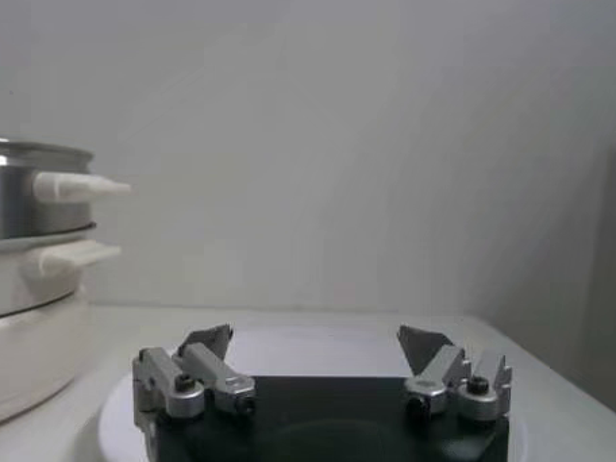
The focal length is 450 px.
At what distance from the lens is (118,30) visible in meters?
0.66

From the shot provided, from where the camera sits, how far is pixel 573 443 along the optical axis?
350 mm

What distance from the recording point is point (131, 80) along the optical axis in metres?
0.67

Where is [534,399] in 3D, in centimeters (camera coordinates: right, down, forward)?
(21.5, 16.0, 42.9)

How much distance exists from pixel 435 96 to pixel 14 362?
637mm

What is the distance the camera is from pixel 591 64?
0.70 m

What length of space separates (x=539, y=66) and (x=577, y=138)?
12.9 centimetres

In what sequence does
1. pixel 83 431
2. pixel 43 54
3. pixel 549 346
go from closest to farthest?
1. pixel 83 431
2. pixel 43 54
3. pixel 549 346

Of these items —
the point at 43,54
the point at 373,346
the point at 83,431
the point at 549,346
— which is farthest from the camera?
the point at 549,346

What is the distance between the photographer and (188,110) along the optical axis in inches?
26.88

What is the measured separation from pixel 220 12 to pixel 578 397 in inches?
26.24

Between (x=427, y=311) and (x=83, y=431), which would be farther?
(x=427, y=311)

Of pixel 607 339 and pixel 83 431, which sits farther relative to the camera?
pixel 607 339

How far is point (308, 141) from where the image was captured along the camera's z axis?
697 millimetres

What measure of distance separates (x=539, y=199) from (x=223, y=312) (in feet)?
1.76

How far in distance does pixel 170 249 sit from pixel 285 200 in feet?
0.65

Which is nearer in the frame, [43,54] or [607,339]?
[43,54]

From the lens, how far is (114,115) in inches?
26.76

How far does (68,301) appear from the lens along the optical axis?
400mm

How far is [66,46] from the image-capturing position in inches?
26.11

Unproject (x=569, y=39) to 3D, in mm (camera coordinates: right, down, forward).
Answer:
(402, -294, 697)

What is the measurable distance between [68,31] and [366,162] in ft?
1.62

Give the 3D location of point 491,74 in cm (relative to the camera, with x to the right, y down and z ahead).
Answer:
(28.2, -24.1, 69.8)
